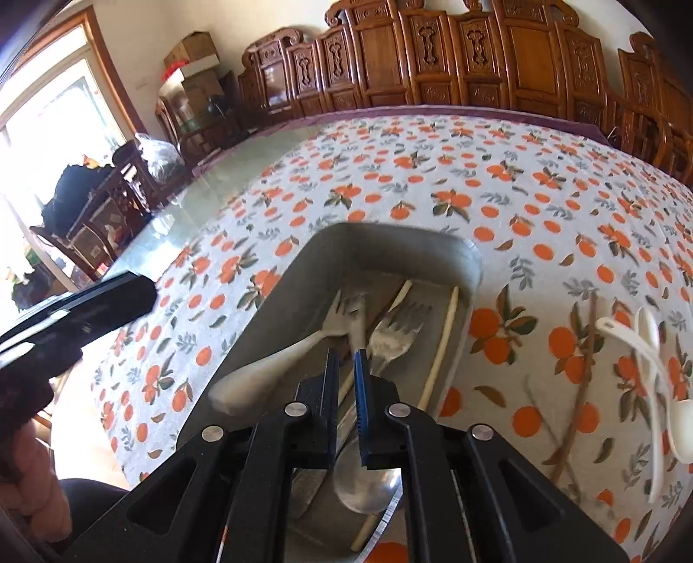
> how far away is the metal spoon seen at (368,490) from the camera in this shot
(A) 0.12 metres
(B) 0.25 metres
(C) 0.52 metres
(A)
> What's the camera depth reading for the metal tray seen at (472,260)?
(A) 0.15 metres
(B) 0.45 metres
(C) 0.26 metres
(A)
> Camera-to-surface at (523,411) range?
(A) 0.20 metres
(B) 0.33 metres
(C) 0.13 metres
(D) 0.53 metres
(C)
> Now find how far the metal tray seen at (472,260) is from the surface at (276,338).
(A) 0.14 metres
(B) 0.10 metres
(A)
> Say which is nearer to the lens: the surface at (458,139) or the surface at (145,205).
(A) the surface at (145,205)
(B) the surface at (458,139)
(B)
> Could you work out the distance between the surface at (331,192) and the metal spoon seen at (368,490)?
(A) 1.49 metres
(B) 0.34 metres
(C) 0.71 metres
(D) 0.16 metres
(B)
